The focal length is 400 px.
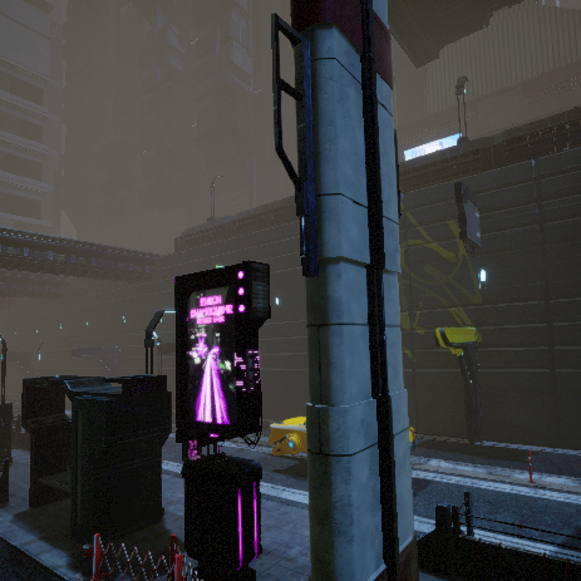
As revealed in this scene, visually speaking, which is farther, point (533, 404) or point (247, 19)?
point (247, 19)

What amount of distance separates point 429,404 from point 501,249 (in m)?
7.85

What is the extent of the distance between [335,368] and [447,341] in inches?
409

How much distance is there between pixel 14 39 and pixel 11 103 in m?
10.0

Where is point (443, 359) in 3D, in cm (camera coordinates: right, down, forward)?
(718, 324, 1785)

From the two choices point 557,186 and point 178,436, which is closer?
point 178,436

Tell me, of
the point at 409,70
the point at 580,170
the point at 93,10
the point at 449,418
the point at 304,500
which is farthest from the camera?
the point at 93,10

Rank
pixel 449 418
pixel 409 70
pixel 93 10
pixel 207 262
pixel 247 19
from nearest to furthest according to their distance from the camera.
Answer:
pixel 449 418, pixel 207 262, pixel 409 70, pixel 247 19, pixel 93 10

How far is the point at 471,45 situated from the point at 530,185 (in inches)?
961

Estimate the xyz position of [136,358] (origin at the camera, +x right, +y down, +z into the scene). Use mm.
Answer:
(-12552, 5750, 34626)

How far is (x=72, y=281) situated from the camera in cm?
4323

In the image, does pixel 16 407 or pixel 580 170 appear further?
pixel 16 407

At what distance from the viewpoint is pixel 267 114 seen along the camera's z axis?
4902cm

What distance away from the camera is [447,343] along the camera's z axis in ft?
47.1

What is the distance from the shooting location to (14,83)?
66912mm

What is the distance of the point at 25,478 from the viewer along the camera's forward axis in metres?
15.5

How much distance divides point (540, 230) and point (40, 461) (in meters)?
19.7

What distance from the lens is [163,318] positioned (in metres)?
32.9

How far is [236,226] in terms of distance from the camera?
94.9 ft

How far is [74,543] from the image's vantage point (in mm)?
9814

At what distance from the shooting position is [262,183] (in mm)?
48337

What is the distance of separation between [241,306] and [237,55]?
49.7 m

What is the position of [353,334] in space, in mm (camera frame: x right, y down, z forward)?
(921, 642, 5650)
